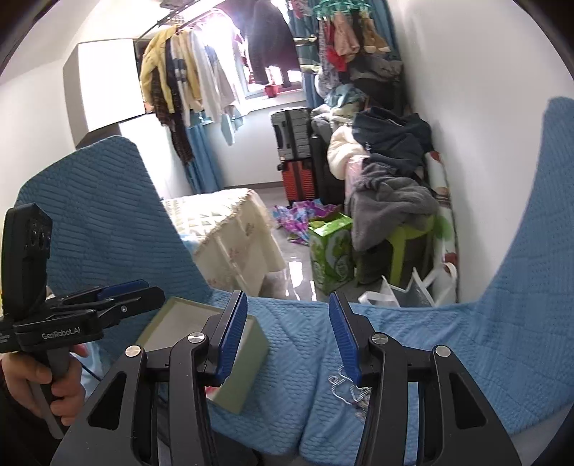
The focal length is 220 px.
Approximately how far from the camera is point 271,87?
1655mm

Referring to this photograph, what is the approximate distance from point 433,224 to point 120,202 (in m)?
0.986

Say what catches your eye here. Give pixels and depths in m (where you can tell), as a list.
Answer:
- chain (346,390)
- box (248,373): 0.347 m

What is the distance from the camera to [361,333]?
0.267ft

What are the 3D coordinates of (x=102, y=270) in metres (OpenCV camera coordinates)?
(-0.368, 0.063, 0.327)

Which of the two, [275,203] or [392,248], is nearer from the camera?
[392,248]

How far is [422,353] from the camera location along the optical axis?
6.5 centimetres

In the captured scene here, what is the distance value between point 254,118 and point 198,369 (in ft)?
7.901

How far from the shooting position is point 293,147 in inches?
60.87

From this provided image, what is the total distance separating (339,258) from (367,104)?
100.2cm

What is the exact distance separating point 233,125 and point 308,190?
0.874 meters

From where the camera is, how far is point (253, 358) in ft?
1.201

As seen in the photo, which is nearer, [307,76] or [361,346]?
[361,346]

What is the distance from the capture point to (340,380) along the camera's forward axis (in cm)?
33.9

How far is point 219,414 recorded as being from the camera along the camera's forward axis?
0.308m

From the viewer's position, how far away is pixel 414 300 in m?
0.642

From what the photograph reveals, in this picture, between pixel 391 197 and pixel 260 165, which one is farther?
pixel 260 165

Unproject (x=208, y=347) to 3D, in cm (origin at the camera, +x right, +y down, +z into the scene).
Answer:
(-2.8, 4.0, 7.1)
